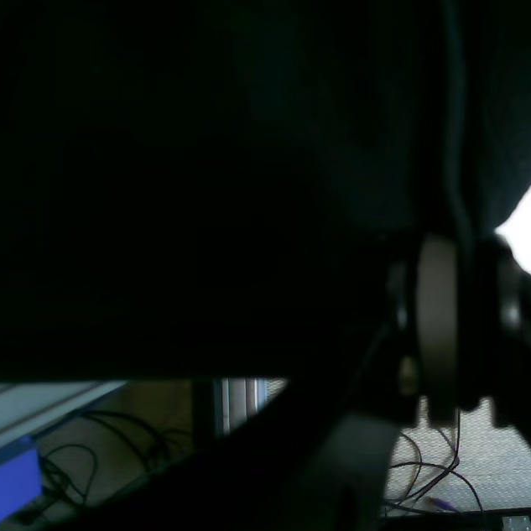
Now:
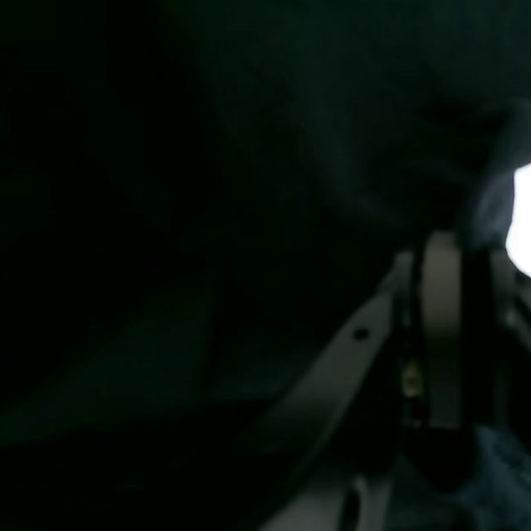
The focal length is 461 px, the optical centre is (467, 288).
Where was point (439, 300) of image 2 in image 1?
moved
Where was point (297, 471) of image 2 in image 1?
on the gripper
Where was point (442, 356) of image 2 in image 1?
moved
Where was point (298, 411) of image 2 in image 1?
on the gripper
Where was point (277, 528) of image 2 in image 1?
on the gripper
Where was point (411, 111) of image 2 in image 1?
out of view
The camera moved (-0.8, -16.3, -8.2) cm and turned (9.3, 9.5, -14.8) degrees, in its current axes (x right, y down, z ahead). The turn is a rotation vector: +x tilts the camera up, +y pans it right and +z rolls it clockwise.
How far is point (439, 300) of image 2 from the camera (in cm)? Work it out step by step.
In image 1: it moved, so can't triangulate
Estimated depth ≈ 10.0 cm
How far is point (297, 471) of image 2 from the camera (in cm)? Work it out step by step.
In image 1: it moves with the camera, so can't triangulate
Estimated depth ≈ 5.5 cm
